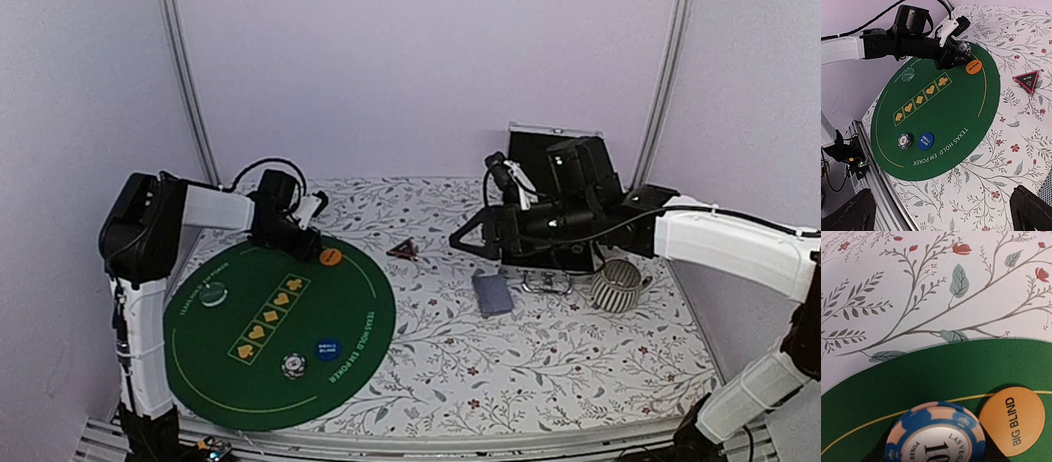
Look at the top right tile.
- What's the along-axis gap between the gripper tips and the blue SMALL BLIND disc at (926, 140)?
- Something like 28.1 cm.
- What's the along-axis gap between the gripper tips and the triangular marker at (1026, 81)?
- Something like 25.9 cm.
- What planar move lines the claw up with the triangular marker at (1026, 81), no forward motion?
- Needs 18.8 cm right and 1.7 cm up to point at the triangular marker at (1026, 81).
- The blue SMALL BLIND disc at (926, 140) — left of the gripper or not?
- yes
